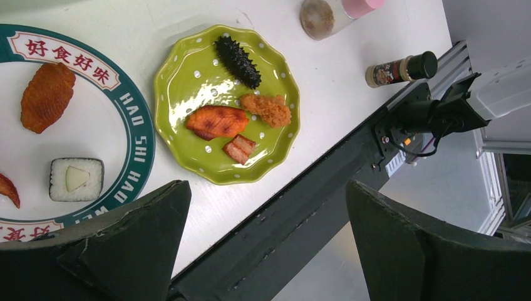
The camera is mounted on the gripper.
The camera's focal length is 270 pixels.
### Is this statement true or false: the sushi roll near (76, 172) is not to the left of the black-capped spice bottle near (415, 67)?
false

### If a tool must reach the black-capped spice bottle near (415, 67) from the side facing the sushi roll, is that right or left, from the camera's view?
left

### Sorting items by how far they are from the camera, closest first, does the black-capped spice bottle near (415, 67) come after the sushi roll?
yes

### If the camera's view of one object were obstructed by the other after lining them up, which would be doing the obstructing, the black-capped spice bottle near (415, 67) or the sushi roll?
the sushi roll

